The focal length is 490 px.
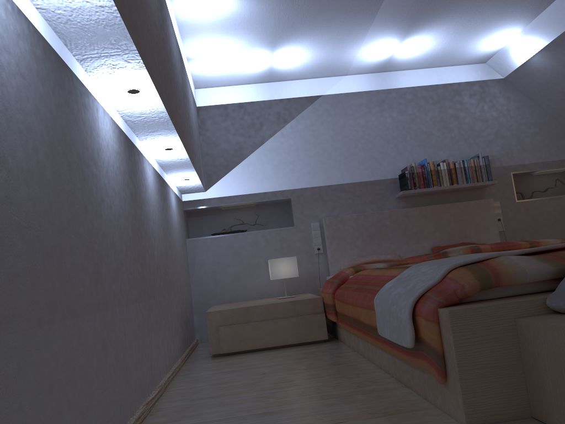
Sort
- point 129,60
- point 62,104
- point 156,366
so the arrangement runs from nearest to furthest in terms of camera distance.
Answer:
point 62,104
point 129,60
point 156,366

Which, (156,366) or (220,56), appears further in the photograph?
(220,56)

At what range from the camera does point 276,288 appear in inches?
178

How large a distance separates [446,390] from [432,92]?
3.83m

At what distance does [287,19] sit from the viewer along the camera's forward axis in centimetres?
362

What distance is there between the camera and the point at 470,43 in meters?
4.45

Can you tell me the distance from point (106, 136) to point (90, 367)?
37.8 inches

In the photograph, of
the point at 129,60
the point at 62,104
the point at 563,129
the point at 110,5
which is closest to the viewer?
the point at 110,5

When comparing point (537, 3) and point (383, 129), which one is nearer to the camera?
point (537, 3)

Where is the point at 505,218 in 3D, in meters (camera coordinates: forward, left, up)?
(4.77, -2.17, -0.06)

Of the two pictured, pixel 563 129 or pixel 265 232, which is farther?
pixel 563 129

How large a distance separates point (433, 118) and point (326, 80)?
113cm

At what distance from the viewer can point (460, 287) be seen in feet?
5.40

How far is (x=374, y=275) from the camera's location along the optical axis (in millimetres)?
2770

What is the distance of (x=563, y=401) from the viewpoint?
4.45 feet

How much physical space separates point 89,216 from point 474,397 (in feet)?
4.56

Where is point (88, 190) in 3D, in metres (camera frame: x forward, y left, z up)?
(1.71, 0.68, 0.08)

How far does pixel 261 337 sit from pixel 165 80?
1944 millimetres

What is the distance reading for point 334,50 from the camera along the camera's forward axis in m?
4.24

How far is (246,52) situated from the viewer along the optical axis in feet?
13.4

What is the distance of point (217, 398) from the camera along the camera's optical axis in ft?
7.47

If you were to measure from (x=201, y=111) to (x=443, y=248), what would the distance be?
261 centimetres

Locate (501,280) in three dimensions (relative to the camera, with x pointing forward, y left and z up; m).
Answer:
(1.66, -0.74, -0.23)
